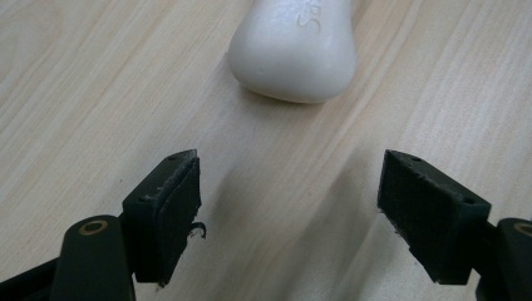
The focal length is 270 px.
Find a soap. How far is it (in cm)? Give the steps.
Pixel: (295, 52)
Endpoints: (228, 52), (354, 52)
Size in pixels = 354 − 228 = 126 px
Actual size ≈ 4.9 cm
Depth = focal length × actual size ÷ size in pixels = 270 × 4.9 ÷ 126 = 10.5 cm
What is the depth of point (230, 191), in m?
0.121
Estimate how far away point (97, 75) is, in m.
0.136
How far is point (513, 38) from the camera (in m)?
0.129
